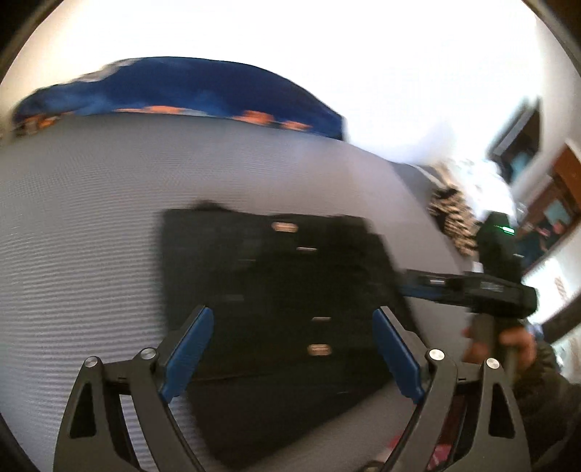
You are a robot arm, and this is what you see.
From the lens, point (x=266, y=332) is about 0.194 m away.
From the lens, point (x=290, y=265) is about 0.250 m away.
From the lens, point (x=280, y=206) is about 0.312 m away.
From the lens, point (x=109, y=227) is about 0.183 m away.
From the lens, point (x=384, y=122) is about 0.614 m away.
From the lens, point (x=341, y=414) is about 0.168 m away.
